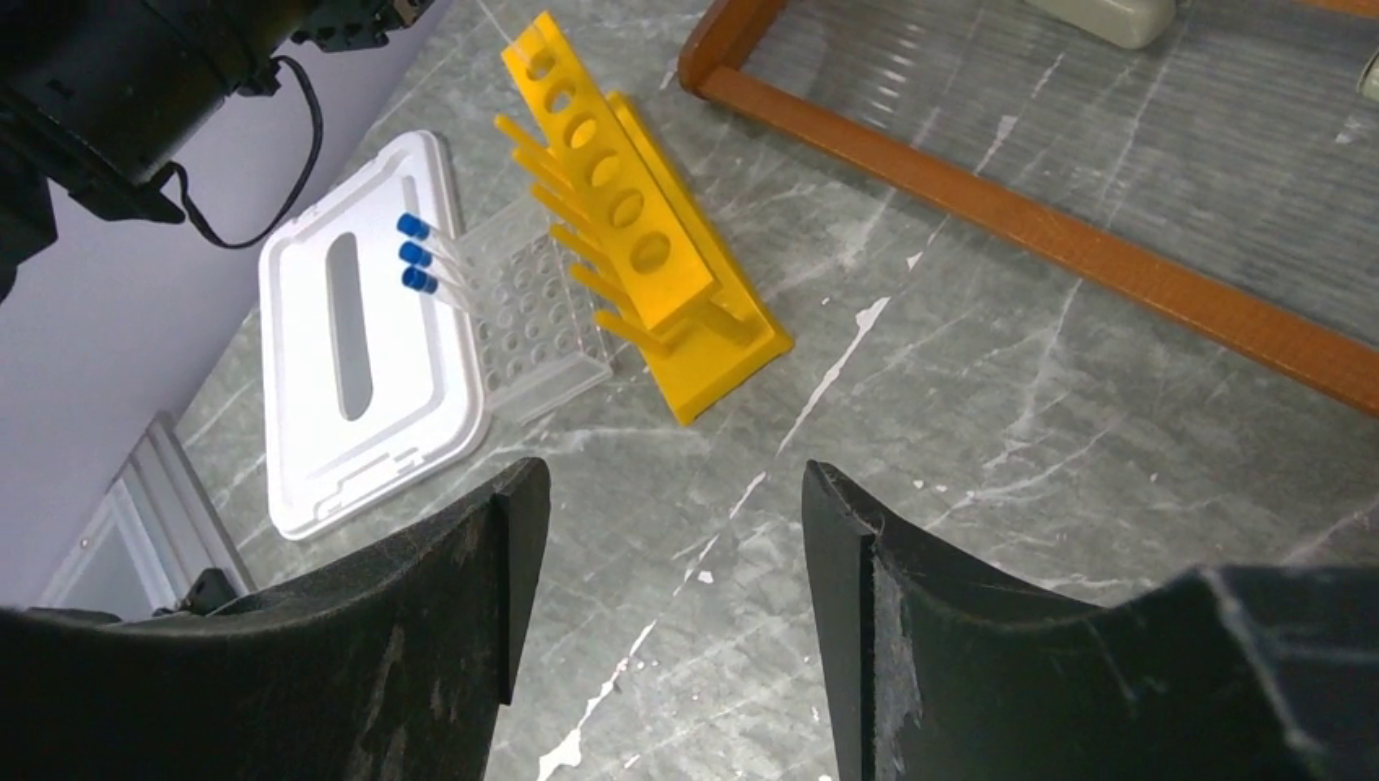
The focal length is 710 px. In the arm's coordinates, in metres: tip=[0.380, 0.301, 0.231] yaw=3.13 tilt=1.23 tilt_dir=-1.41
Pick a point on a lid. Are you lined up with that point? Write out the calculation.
Lid: at (376, 415)
Spot straight below the gripper: (892, 558)
Offset right in the picture ~ -0.354 m
Offset up in the picture ~ 0.113 m
Picture right, in the arm's axes = (cos(yaw), sin(yaw)) = (cos(3.13), sin(3.13)) = (-1.000, 0.012)
Picture up, in the arm's axes = (-sin(yaw), cos(yaw)) = (-0.012, -1.000)
Move = offset right * picture right + offset up * picture up = -0.354 * (-1.000, 0.012) + 0.113 * (-0.012, -1.000) = (0.353, -0.117) m
New position = tip + move = (0.380, 0.301) + (0.353, -0.117) = (0.733, 0.184) m
Length of the move = sqrt(0.353**2 + (-0.117)**2) = 0.372 m
Lined up (within 0.02 m)? 0.372 >= 0.02, so no
